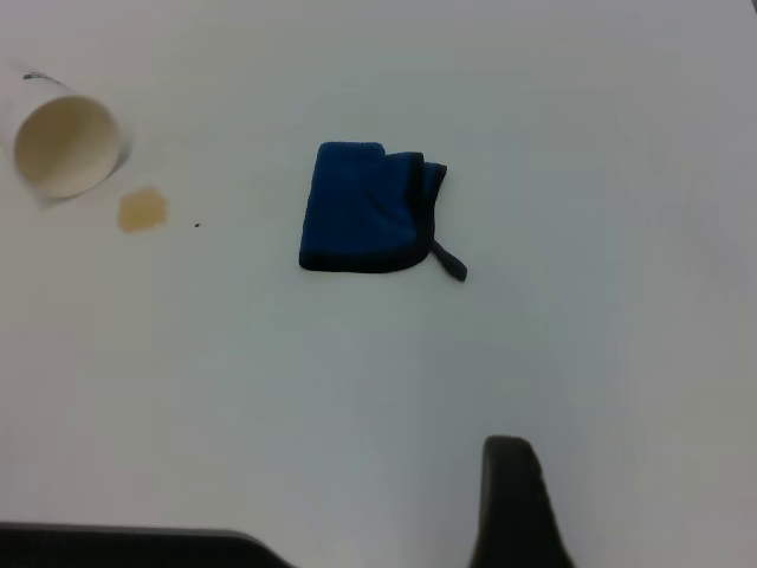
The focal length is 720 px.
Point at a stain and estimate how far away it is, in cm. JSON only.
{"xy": [142, 210], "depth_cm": 60.0}
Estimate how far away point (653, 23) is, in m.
0.705
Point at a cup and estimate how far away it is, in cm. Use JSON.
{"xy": [65, 143], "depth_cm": 60.7}
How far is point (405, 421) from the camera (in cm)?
49.1
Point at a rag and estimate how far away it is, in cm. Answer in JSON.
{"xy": [366, 210], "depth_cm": 57.7}
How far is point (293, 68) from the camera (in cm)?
68.9
